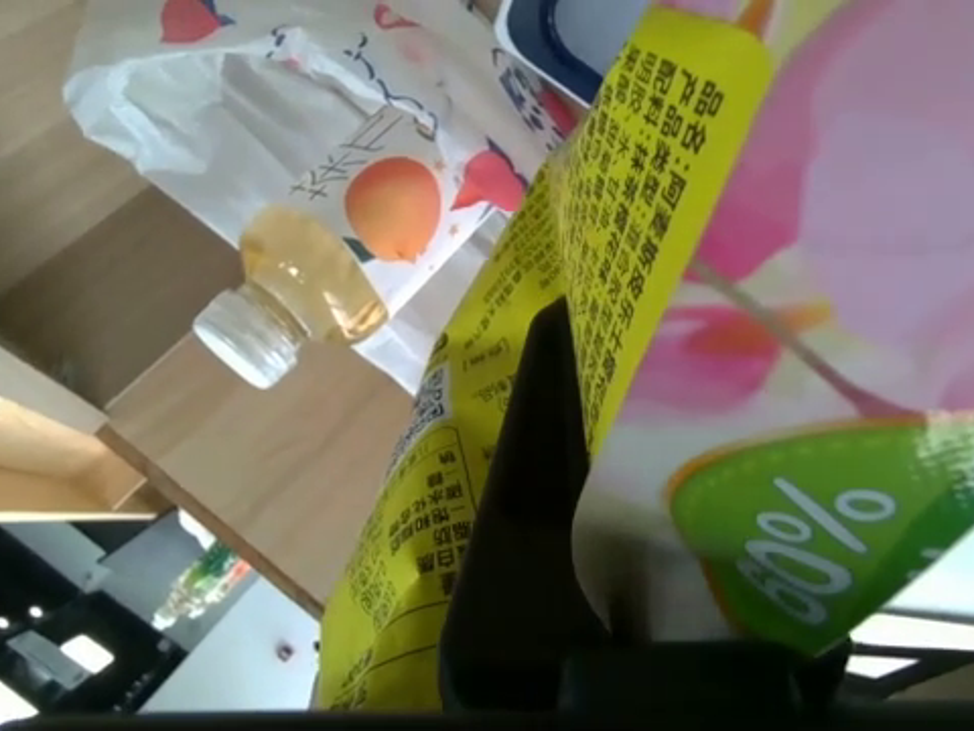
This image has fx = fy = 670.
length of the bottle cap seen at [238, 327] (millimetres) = 38
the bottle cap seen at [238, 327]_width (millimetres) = 26
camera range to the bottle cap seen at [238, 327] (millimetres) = 257
